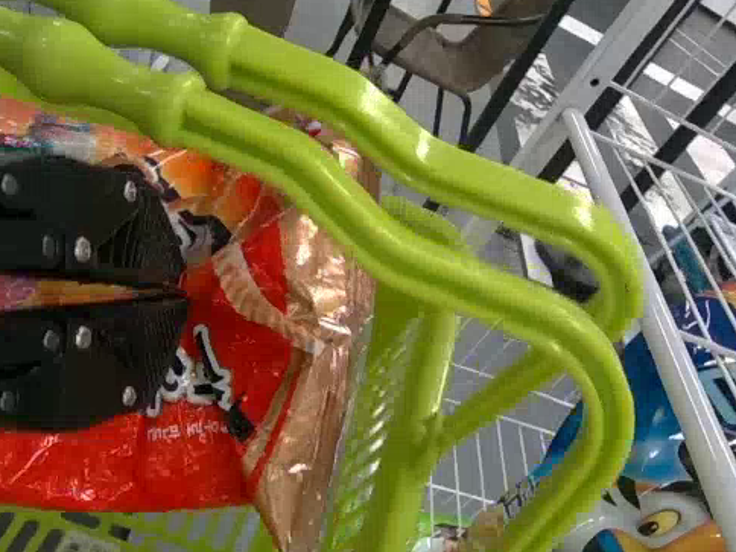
Looking through the camera, the point at (298, 69) is about 112 mm away.
Looking through the camera, the point at (596, 189) is about 299 mm away.
Looking through the camera, the point at (572, 128) is about 343 mm away.
Looking through the camera, the point at (466, 190) is about 113 mm away.
Looking through the camera, the point at (695, 414) is about 188 mm away.
Looking through the camera, the point at (694, 434) is about 185 mm away.
The estimated depth of the point at (625, 548) from the camera is 336 mm.
